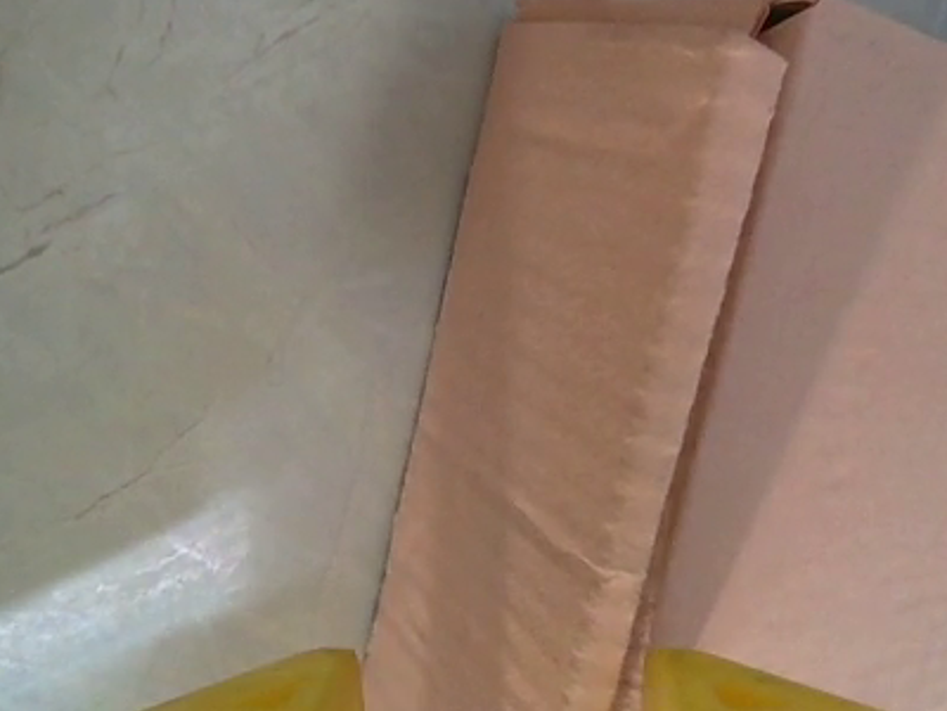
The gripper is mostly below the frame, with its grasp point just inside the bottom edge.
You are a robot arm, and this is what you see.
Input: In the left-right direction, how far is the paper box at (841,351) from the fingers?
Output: 0.035 m to the right
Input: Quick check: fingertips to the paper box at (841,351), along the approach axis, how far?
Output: Approx. 0.017 m
